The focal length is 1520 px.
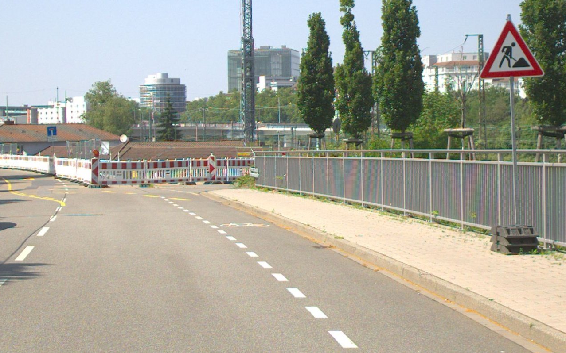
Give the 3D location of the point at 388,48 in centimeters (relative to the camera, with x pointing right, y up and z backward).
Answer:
(276, 332, -3955)

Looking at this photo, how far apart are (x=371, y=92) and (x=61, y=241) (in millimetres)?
22571

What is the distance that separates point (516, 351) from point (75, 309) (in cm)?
470

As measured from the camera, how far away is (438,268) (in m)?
17.9

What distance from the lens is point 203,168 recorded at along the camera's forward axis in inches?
2495

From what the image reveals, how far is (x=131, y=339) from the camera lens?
479 inches

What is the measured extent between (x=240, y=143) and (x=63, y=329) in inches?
2057

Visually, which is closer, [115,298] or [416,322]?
[416,322]

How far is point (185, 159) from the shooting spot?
6288 cm

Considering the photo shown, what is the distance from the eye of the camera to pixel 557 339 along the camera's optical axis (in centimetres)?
1164

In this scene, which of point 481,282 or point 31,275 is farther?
point 31,275

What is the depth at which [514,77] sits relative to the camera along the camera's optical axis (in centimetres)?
1914

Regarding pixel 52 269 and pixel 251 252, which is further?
pixel 251 252

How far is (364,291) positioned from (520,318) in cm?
350

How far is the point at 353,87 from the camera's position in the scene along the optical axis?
46.7 m

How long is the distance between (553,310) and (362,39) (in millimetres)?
33557

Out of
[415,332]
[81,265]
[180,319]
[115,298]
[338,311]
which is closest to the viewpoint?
[415,332]

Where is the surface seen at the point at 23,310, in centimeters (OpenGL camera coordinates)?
(-243, -124, -1420)

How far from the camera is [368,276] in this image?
59.1 ft

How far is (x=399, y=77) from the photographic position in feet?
129

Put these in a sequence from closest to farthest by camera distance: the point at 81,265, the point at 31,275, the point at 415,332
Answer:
the point at 415,332, the point at 31,275, the point at 81,265

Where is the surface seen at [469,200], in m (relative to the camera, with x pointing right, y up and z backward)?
(3.08, -0.40, -25.17)

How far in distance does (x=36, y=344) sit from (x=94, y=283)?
510 cm
